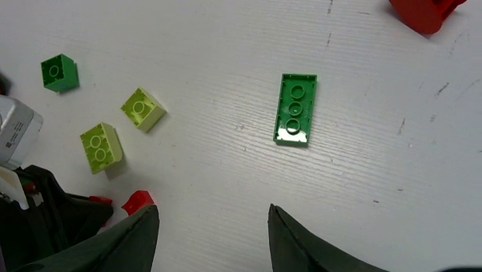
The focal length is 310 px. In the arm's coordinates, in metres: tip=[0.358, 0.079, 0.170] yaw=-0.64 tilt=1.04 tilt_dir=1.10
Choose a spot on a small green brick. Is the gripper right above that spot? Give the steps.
Small green brick: pixel (100, 141)
Where the gripper would land: (266, 216)
Error right in the image ≈ -0.174 m
Error up in the image ≈ 0.079 m
Image right, in the arm's axes = (cos(yaw), sin(yaw)) = (cos(-0.64), sin(-0.64)) = (0.802, -0.597)
Image up, in the arm's axes = (-sin(yaw), cos(yaw)) = (0.597, 0.802)
Move = error right · image right + error up · image up = -0.174 · (0.802, -0.597) + 0.079 · (0.597, 0.802) = (-0.092, 0.167) m
Target = tip + move = (0.358, 0.079) + (-0.092, 0.167) = (0.266, 0.246) m
Distance to move = √((-0.092)² + 0.167²) = 0.191 m
Lined up (within 0.02 m)? 0.191 ≥ 0.02, so no
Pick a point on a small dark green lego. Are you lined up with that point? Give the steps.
Small dark green lego: pixel (292, 129)
Where the gripper would land: (266, 216)
Error right in the image ≈ 0.027 m
Error up in the image ≈ 0.080 m
Image right, in the arm's axes = (cos(yaw), sin(yaw)) = (cos(-0.64), sin(-0.64)) = (0.802, -0.597)
Image up, in the arm's axes = (-sin(yaw), cos(yaw)) = (0.597, 0.802)
Move = error right · image right + error up · image up = 0.027 · (0.802, -0.597) + 0.080 · (0.597, 0.802) = (0.069, 0.048) m
Target = tip + move = (0.358, 0.079) + (0.069, 0.048) = (0.427, 0.127) m
Distance to move = √(0.069² + 0.048²) = 0.084 m
Lined up (within 0.02 m)? 0.084 ≥ 0.02, so no
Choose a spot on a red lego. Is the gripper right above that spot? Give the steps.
Red lego: pixel (141, 199)
Where the gripper would land: (266, 216)
Error right in the image ≈ -0.128 m
Error up in the image ≈ 0.017 m
Image right, in the arm's axes = (cos(yaw), sin(yaw)) = (cos(-0.64), sin(-0.64)) = (0.802, -0.597)
Image up, in the arm's axes = (-sin(yaw), cos(yaw)) = (0.597, 0.802)
Move = error right · image right + error up · image up = -0.128 · (0.802, -0.597) + 0.017 · (0.597, 0.802) = (-0.093, 0.090) m
Target = tip + move = (0.358, 0.079) + (-0.093, 0.090) = (0.265, 0.169) m
Distance to move = √((-0.093)² + 0.090²) = 0.129 m
Lined up (within 0.02 m)? 0.129 ≥ 0.02, so no
